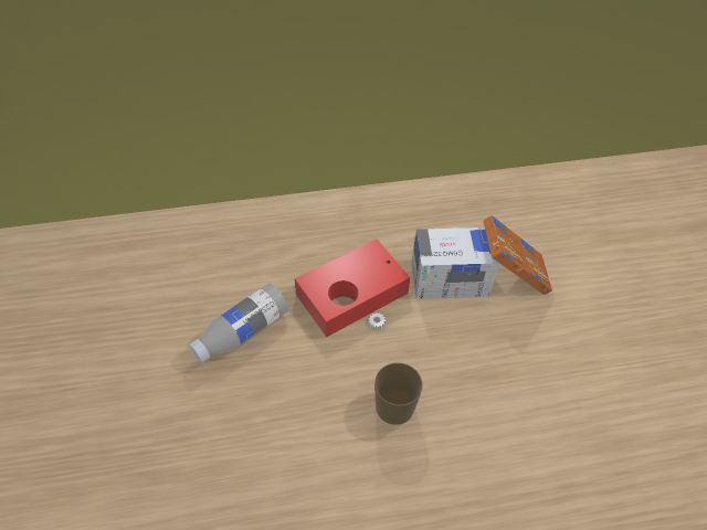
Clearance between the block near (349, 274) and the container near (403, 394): 109 mm
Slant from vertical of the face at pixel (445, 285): 0 degrees
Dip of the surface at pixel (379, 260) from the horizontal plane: 0 degrees
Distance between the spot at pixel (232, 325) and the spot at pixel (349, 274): 181 mm
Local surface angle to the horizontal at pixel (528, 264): 45 degrees
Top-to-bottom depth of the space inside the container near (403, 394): 61 mm
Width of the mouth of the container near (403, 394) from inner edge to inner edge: 56 mm
